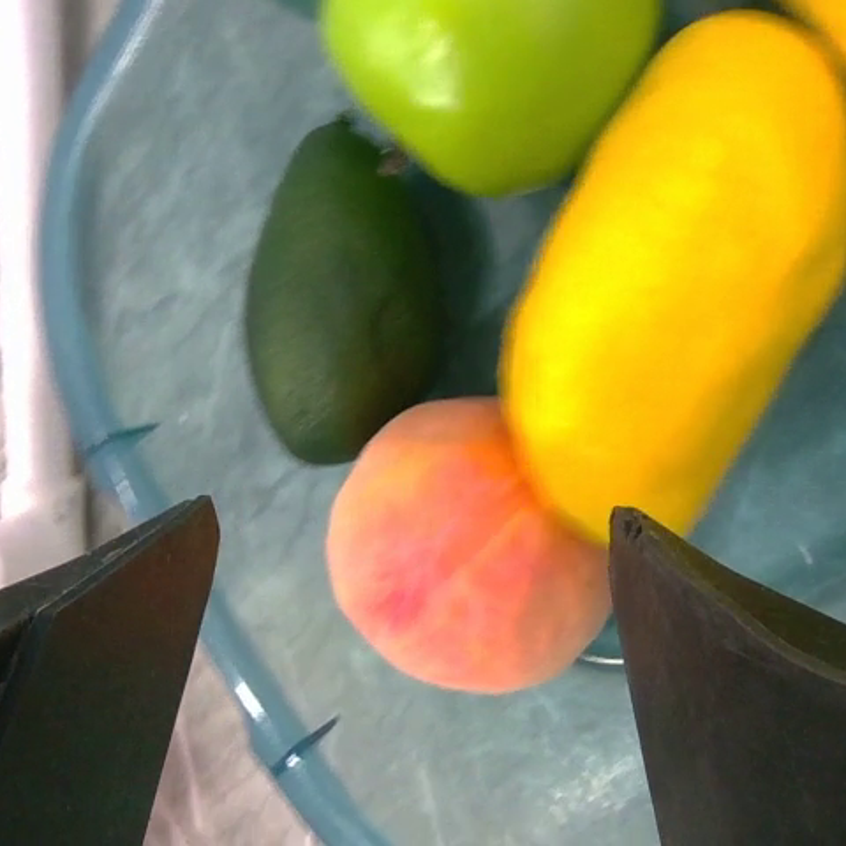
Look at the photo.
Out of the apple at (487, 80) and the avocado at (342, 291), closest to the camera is the apple.
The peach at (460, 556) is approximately 5.8 cm in width.
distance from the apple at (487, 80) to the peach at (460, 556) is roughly 10.6 cm
